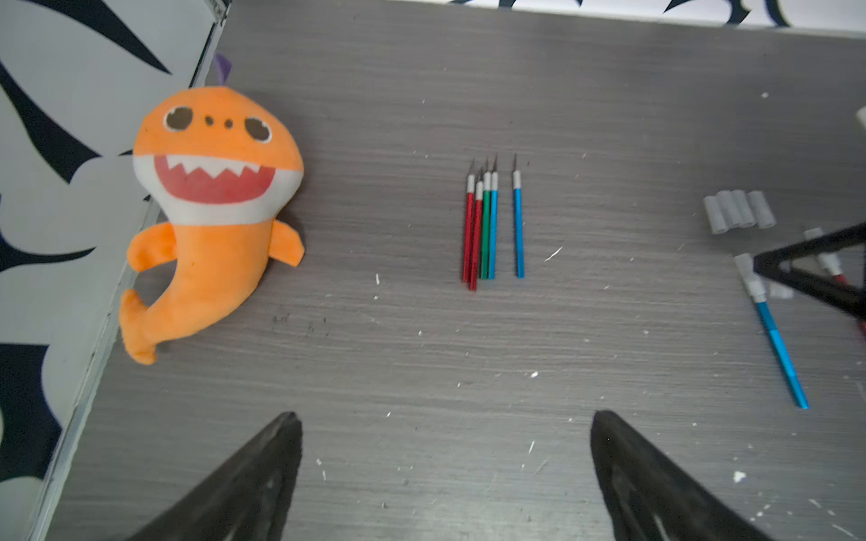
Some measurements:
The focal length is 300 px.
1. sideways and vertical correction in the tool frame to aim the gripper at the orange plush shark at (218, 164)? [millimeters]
Move the gripper 183 mm left and 42 mm up.
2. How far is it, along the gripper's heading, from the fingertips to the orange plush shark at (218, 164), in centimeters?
19 cm or so.
